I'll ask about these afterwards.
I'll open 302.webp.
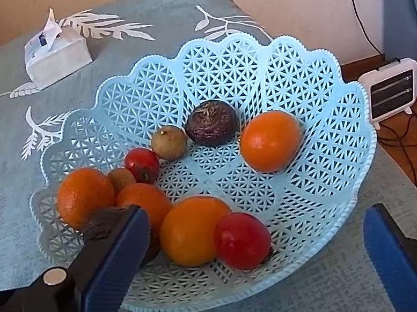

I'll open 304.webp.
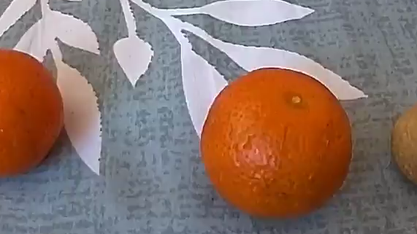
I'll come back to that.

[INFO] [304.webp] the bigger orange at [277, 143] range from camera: 4.0 inches
